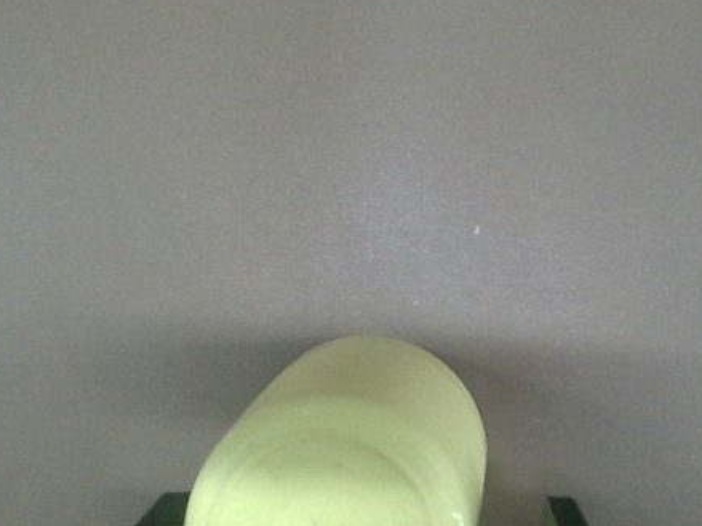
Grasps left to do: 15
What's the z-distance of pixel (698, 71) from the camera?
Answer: It's 19.6 centimetres away.
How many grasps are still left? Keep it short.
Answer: 15 grasps left
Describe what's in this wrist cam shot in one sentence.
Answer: A pale yellow-green, rounded cup-like object sits at the bottom of the frame between two dark gripper tips, over a plain grey surface.
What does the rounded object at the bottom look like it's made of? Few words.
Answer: Smooth plastic, by the look of it
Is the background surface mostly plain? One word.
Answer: Yes
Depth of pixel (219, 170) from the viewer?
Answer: About 21.2 centimetres from the camera.
